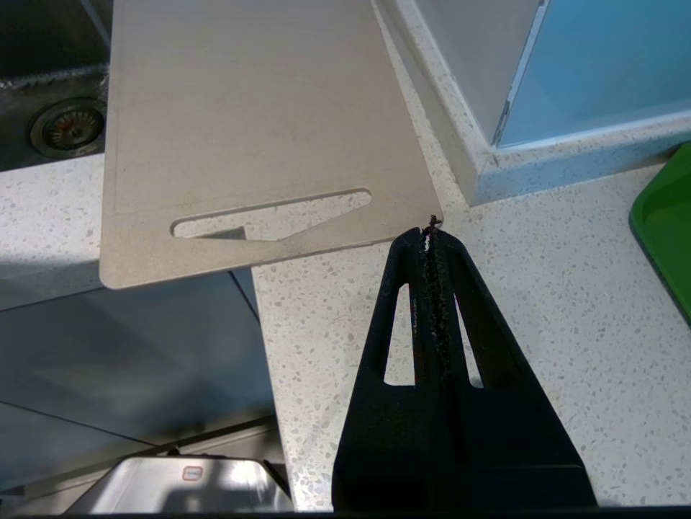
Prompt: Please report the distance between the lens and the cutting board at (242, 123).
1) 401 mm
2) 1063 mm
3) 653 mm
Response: 1

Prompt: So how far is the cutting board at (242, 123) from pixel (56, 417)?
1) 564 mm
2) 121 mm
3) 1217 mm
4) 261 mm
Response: 1

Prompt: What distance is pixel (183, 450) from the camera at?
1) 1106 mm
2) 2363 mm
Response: 1

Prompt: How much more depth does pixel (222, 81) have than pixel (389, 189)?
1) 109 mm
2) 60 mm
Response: 2

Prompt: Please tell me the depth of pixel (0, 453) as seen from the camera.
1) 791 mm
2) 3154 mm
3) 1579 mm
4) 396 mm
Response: 1

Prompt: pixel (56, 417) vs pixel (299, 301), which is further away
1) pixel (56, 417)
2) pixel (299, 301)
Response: 1

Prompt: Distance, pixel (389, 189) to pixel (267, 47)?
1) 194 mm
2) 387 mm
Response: 1

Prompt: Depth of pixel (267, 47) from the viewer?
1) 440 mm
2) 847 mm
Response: 1

